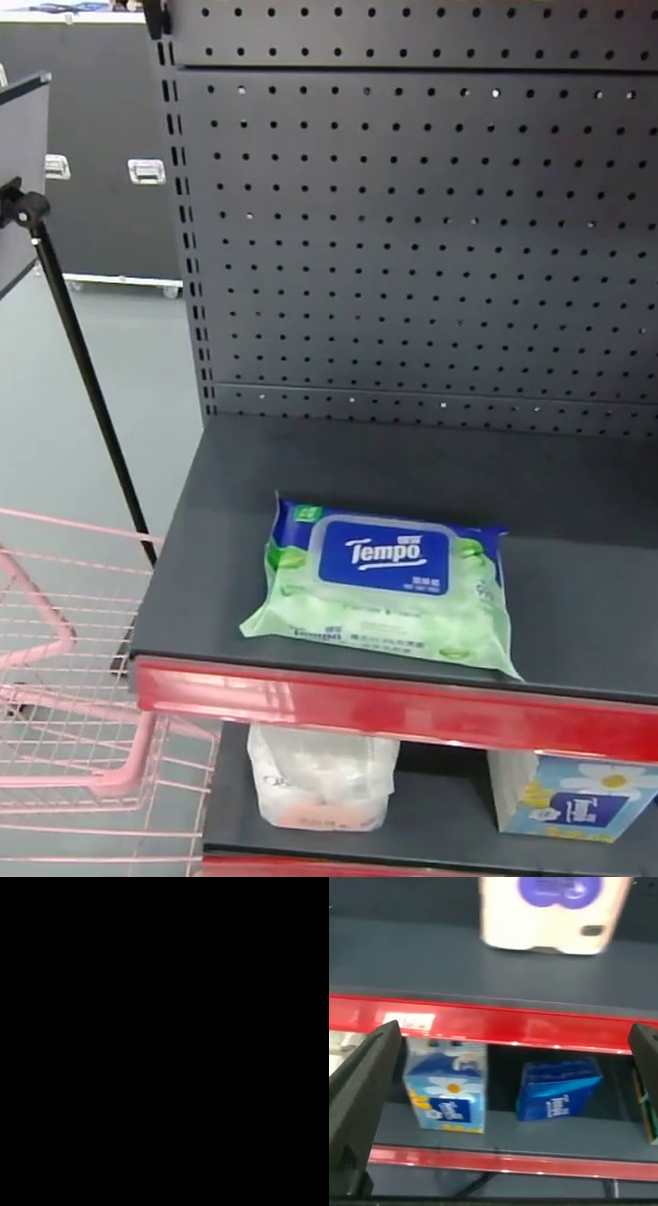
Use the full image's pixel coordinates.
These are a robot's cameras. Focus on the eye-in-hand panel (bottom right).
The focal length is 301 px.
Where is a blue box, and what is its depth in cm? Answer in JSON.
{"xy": [555, 1092], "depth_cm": 58.6}
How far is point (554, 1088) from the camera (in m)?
0.576
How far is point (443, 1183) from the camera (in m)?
0.956
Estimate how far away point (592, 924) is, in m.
0.334
